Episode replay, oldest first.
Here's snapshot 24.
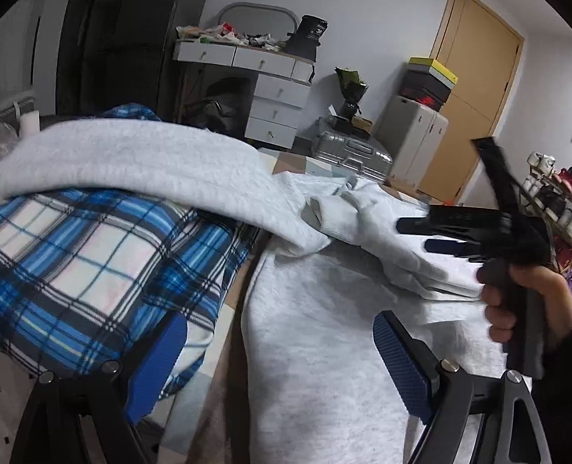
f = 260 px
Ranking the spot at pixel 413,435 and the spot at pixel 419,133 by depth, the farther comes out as the spot at pixel 419,133.
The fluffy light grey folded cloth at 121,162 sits 15.3cm from the camera.
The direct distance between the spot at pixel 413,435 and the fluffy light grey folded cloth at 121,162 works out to 28.9cm.
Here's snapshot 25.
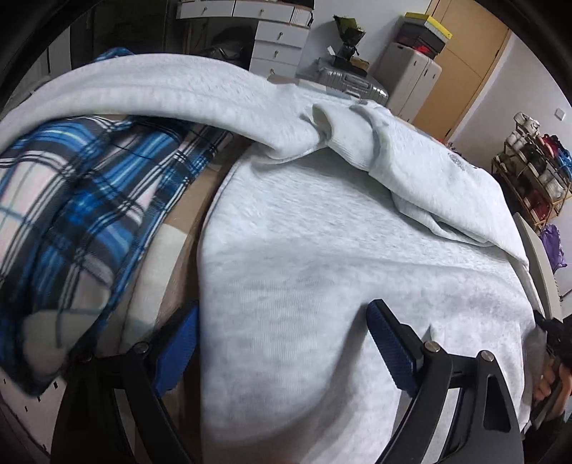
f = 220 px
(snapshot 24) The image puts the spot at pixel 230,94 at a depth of 163.3cm.
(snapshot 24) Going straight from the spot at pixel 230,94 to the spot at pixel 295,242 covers 178.1cm.
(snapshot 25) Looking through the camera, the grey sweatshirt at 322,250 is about 13.7cm away.
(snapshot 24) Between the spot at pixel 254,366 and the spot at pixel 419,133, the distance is 179.3cm.
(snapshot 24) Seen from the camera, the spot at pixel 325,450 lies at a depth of 10.0cm.
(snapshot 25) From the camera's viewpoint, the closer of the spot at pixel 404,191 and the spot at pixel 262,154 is the spot at pixel 262,154.
